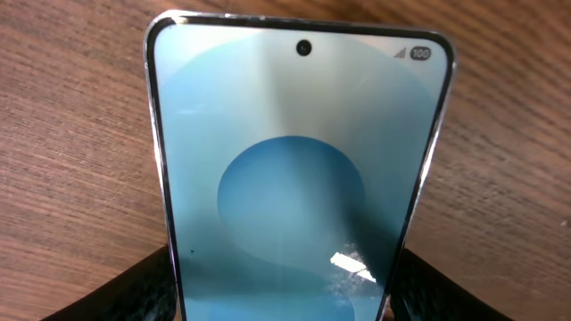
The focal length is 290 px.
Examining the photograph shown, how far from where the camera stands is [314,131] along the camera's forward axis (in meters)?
0.070

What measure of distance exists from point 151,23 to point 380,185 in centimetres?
6.9

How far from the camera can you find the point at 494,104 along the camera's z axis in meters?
0.079

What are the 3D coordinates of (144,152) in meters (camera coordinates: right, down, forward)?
(-0.039, -0.002, 0.080)

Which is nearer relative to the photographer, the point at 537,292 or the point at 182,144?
the point at 182,144

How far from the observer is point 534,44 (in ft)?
0.239

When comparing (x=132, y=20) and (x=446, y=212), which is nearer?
(x=132, y=20)

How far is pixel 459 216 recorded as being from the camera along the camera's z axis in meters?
0.094

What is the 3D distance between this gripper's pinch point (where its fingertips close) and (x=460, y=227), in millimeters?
60

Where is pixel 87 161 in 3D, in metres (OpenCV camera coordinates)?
(-0.055, 0.000, 0.080)

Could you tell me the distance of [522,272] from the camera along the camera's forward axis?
105mm

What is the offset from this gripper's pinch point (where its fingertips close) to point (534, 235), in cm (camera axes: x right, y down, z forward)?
(8.7, -0.8, 0.4)

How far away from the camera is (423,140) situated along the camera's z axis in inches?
2.82

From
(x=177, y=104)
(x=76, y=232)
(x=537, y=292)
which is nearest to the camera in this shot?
(x=177, y=104)

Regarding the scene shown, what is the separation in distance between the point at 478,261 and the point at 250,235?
8.3 cm

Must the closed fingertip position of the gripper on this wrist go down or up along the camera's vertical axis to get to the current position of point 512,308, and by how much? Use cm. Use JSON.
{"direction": "down", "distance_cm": 2.4}

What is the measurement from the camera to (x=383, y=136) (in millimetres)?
71

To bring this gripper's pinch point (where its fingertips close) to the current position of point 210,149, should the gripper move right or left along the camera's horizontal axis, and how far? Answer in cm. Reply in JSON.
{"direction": "left", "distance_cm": 1.7}

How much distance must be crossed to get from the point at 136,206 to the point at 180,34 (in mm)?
54

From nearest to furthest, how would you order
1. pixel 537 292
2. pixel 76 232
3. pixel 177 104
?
pixel 177 104 → pixel 76 232 → pixel 537 292

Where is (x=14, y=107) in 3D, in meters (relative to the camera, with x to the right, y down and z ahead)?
(-0.069, -0.014, 0.073)

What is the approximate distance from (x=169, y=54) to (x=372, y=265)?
7.8cm

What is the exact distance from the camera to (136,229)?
0.090 m

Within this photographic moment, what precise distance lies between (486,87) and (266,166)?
0.205 ft

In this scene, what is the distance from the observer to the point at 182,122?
0.223 ft

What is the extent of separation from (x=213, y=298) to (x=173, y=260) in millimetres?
18

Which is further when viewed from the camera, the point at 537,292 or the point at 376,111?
the point at 537,292
